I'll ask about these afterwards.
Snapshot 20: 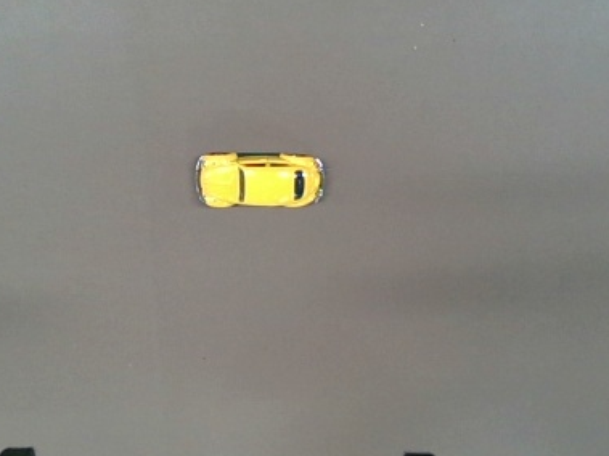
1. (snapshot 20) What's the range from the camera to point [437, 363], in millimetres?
630 mm
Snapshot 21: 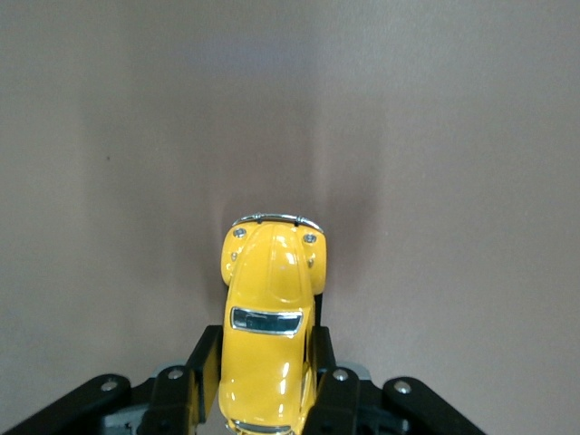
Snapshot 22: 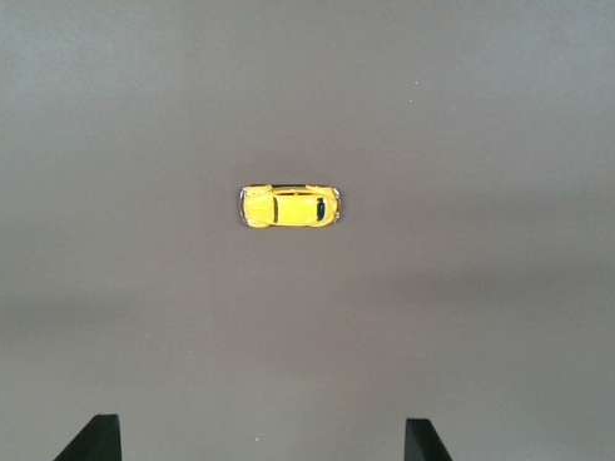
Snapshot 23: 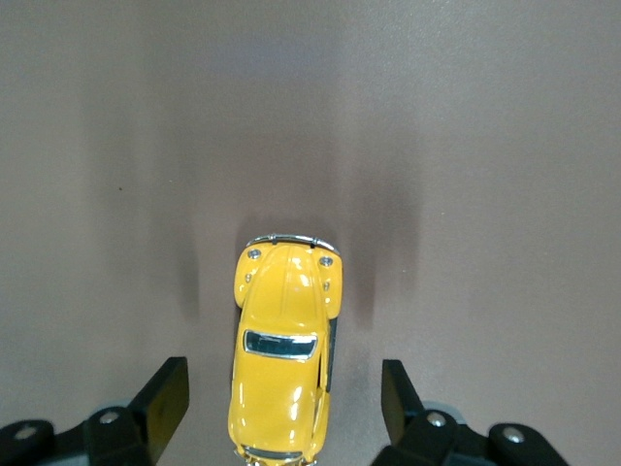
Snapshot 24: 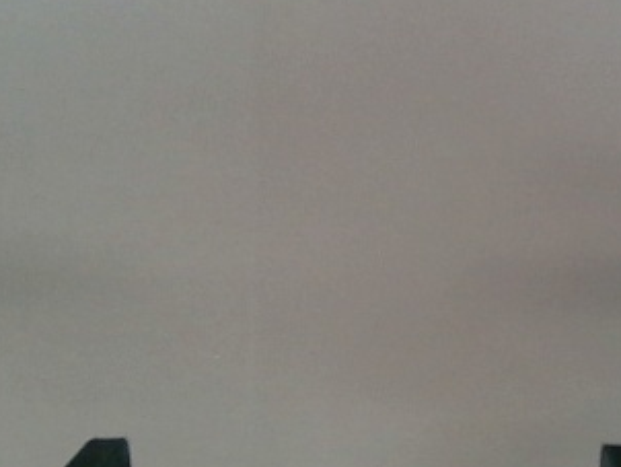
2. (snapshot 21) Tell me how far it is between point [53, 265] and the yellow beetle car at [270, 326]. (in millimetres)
123 mm
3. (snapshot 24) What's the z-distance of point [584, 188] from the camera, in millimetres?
574 mm
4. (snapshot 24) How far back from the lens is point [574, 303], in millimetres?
604 mm
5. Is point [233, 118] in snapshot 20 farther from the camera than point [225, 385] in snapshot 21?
yep
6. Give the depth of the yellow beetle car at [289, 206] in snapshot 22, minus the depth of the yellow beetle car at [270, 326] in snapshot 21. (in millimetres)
391 mm
